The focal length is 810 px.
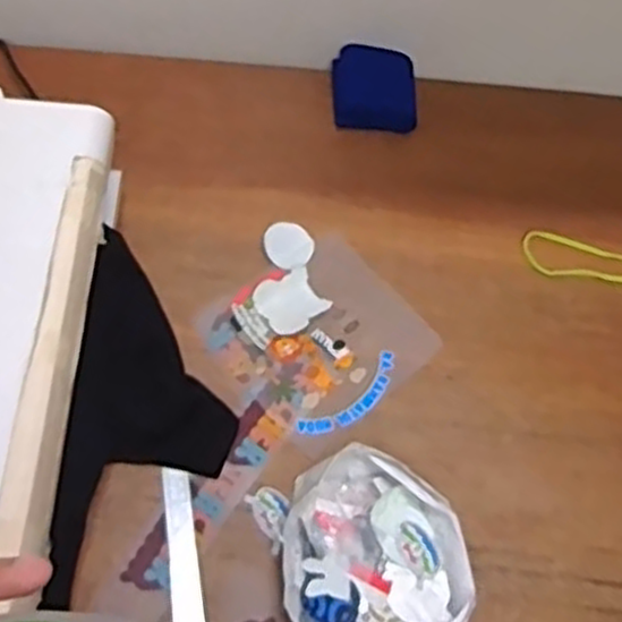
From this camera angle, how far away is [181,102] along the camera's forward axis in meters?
1.056

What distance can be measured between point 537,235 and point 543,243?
12mm

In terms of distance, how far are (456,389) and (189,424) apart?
29.3 cm

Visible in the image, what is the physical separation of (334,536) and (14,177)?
18.27 inches

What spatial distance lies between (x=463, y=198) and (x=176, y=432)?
0.475m

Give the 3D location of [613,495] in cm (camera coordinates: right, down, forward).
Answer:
(30.2, 17.9, 90.1)

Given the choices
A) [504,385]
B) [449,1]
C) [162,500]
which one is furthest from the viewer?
[449,1]

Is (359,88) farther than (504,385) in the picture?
Yes

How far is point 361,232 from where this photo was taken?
3.288 feet

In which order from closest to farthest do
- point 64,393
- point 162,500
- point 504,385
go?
1. point 64,393
2. point 162,500
3. point 504,385

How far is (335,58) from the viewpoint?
109.5cm

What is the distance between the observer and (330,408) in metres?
0.896

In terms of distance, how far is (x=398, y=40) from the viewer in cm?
108.9

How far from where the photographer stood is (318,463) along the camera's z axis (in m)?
0.843

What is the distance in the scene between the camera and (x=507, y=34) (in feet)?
3.518

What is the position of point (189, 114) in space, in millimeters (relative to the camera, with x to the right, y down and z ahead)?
(-161, -262, 1046)

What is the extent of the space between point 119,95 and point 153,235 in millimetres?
229

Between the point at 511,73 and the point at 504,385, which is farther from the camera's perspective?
the point at 511,73

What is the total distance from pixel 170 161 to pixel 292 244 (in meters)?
0.190

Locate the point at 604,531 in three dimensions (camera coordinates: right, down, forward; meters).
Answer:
(0.284, 0.209, 0.881)

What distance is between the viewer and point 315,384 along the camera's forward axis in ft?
2.974

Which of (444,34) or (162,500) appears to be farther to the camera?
(444,34)

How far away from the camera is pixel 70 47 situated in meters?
1.073
